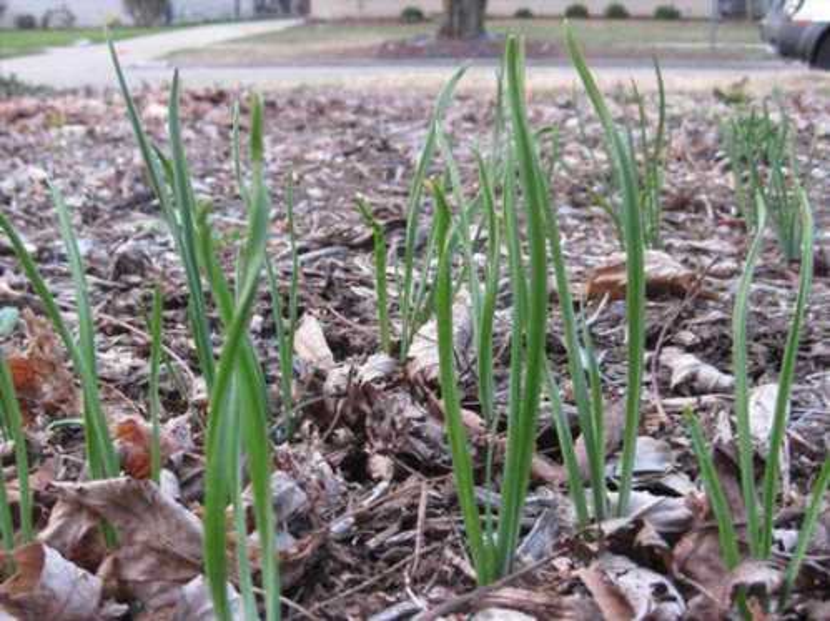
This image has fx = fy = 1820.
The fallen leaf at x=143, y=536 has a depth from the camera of six hundred thirty-six millimetres.
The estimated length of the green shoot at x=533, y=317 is one hundred seventy-two millimetres.
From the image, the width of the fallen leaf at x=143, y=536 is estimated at forty-seven millimetres.
